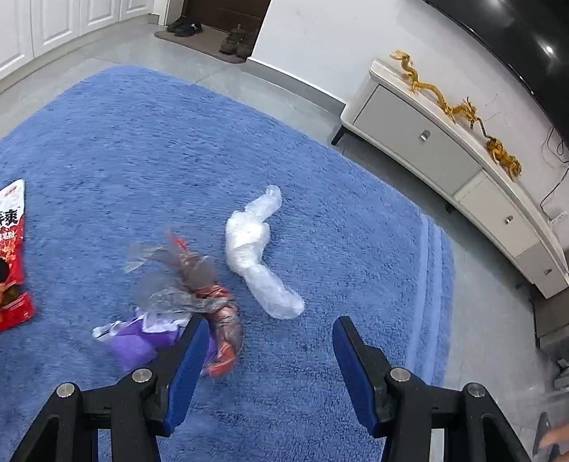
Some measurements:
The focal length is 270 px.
What's the straight distance from the purple wrapper located at (138, 338) over to point (248, 76)? Reply in plain English.
=> Looks like 1546 millimeters.
point (445, 332) further from lens than the long low white cabinet located at (453, 155)
=> nope
The purple wrapper located at (138, 338) closer than the pale grey tiled floor located at (128, 49)?
=> yep
How far back from the lens is point (362, 404)? Reply in plain English.
=> It's 69 millimeters away.
how far away is point (181, 206) from the camera in this shot
Reply in plain English.
=> Approximately 223 millimeters.
What's the range from the camera to point (178, 55)? Reply in plain English.
=> 1321 millimeters from the camera.
